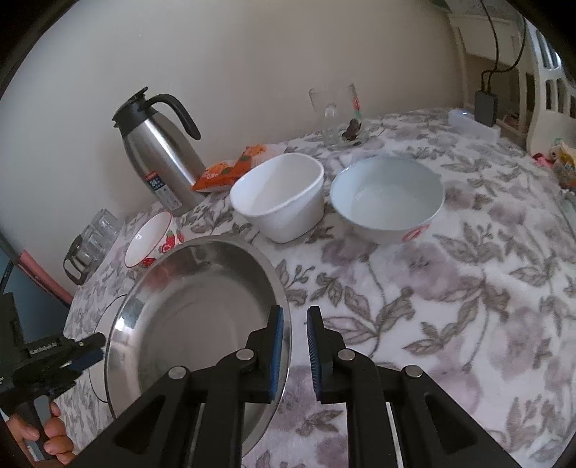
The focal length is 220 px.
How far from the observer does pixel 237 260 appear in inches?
7.73

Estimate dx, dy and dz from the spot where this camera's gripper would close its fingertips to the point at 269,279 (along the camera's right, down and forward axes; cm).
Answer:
(-1.8, -1.7, 3.0)

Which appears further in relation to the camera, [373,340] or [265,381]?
[373,340]

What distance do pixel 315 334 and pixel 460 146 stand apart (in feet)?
1.280

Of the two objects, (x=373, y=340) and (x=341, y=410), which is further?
(x=373, y=340)

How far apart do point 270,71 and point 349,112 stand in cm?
22.3

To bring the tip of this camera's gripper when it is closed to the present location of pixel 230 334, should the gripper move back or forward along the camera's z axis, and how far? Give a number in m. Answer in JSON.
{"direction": "forward", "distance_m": 0.044}

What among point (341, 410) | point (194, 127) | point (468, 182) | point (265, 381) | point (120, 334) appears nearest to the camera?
point (265, 381)

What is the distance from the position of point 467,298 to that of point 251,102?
0.525m

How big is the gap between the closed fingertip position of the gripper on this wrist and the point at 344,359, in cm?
5.8

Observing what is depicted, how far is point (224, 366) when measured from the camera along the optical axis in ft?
0.231

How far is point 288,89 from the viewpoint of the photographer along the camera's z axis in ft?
1.289

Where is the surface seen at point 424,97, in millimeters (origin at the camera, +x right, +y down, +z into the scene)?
(338, -398, 381)

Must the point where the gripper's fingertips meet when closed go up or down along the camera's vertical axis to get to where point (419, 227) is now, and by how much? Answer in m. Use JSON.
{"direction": "up", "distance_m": 0.057}

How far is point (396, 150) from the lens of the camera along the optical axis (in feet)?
0.997

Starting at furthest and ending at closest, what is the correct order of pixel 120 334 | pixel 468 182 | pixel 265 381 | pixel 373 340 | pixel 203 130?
pixel 203 130, pixel 468 182, pixel 120 334, pixel 373 340, pixel 265 381

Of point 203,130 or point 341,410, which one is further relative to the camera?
point 203,130

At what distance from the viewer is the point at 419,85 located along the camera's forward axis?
360 mm

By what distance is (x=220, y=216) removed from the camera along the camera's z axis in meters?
0.349

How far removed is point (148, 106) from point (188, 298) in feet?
1.171

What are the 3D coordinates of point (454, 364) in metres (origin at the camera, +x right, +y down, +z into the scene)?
(0.128, 0.088, 0.123)

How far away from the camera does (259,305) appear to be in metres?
0.175

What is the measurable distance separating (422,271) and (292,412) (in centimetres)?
16.8

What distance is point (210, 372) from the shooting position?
2.85 inches

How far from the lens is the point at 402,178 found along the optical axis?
0.214 meters

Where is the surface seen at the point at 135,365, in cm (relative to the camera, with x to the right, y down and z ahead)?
(-17.5, 12.5, 17.6)

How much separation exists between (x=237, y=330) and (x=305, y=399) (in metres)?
0.081
